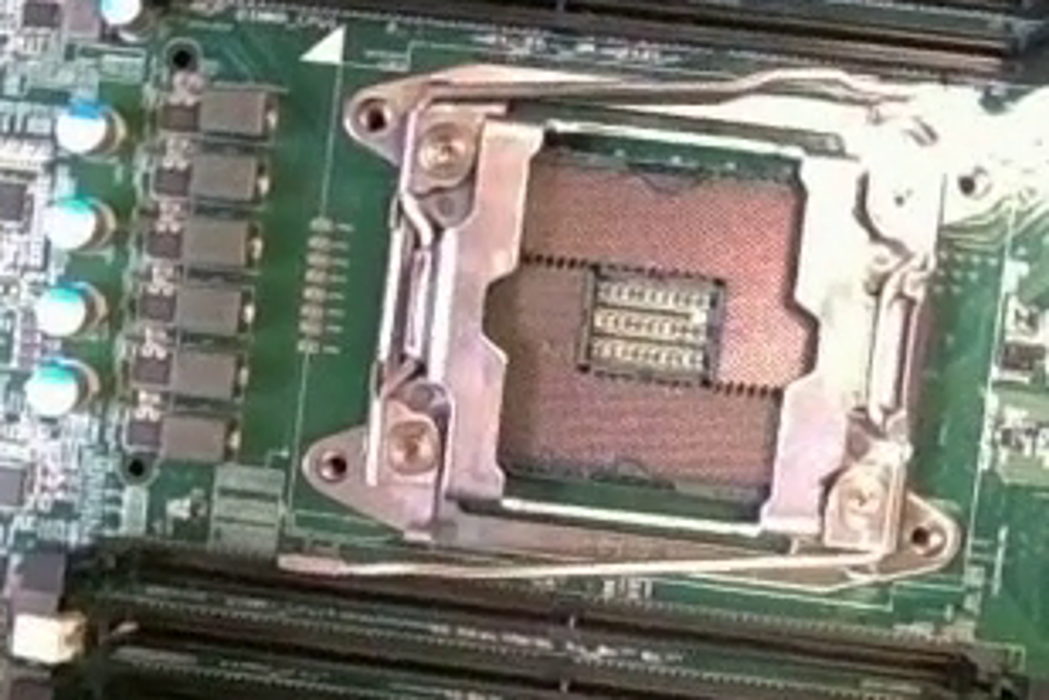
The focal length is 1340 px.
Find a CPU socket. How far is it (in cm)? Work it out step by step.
Pixel: (656, 304)
Endpoints: (384, 303), (919, 348)
Size in the image = √((919 - 384)² + (348 - 303)²) = 537 px
Real size ≈ 8.2 cm
Depth = focal length · real size / size in the image = 1340 · 8.2 / 537 = 20.5 cm
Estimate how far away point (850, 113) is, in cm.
20.5
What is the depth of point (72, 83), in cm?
21.6
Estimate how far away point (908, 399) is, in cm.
20.3
